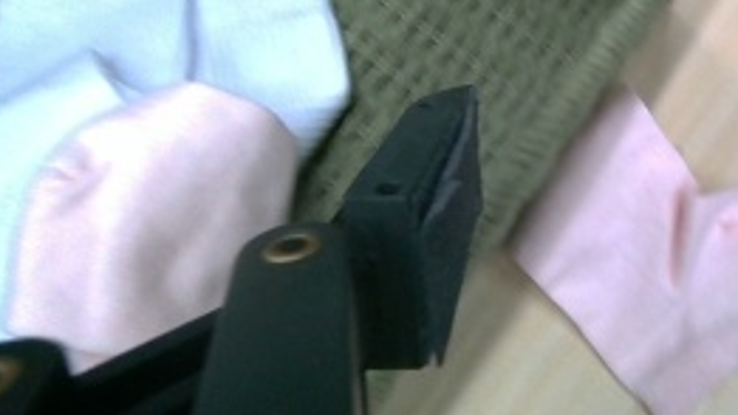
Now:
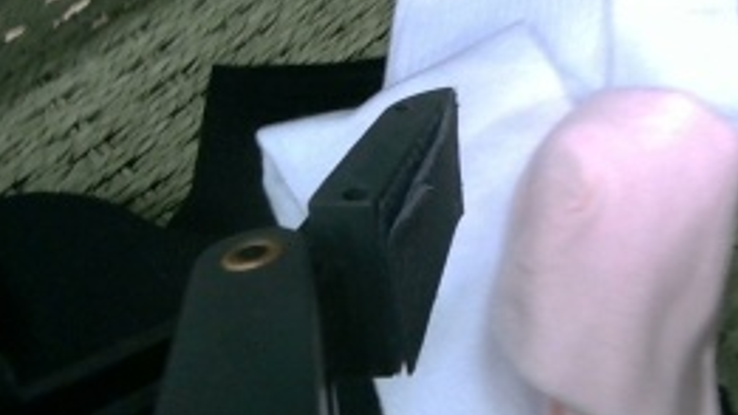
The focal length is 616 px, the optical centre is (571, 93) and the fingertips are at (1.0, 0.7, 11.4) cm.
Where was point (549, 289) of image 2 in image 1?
[30, 252]
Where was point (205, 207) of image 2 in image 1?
out of view
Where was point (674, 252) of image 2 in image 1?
[170, 208]
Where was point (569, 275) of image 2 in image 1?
[49, 238]
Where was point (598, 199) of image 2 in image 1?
[94, 176]
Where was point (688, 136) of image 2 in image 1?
[199, 117]
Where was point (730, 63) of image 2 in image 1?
[318, 52]
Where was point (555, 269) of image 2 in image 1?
[34, 236]
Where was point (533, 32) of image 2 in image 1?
[97, 57]
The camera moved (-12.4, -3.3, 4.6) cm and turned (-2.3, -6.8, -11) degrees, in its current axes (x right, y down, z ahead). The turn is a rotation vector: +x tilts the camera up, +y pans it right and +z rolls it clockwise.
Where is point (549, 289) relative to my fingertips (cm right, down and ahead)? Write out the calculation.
Match in image 1: (30, 252)
Lens distortion: small
Corrected for the turn = (30, 252) rotated by (2.3, 6.8, 11) degrees = (135, 124)
Shift in x = 135 − 549 = -414 px
Pixels from centre = 135 − 571 = -436 px
Depth = (focal length × move right − pixels from centre × move ahead) ÷ shift = (616 × (-12.4) − (-436) × 4.6) ÷ (-414) = (-7638.4 − (-2005.6)) ÷ (-414) = -5632.8 ÷ (-414) = 13.6 cm
Right of the camera = (x − centre x) × depth ÷ focal length = (549 − 571) × 13.6 ÷ 616 = -0.5 cm
Down from the camera = (y − centre y) × depth ÷ focal length = (289 − 93) × 13.6 ÷ 616 = 4.3 cm
Offset = (right, down, depth) − fingertips = (-0.5, 4.3, 13.6) − (1.0, 0.7, 11.4) = (-1.5, 3.6, 2.2) cm
Would closing now pinch that exact spot? no
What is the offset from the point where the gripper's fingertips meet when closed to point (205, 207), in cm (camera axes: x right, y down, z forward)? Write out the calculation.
Match in image 1: out of view, so can't triangulate
Depth ≈ 17.8 cm
Right of the camera = (x − centre x) × depth ÷ focal length = (205 − 571) × 17.8 ÷ 616 = -10.6 cm
Down from the camera = (y − centre y) × depth ÷ focal length = (207 − 93) × 17.8 ÷ 616 = 3.3 cm
Offset = (right, down, depth) − fingertips = (-10.6, 3.3, 17.8) − (1.0, 0.7, 11.4) = (-11.6, 2.6, 6.4) cm
Would closing now pinch that exact spot? no
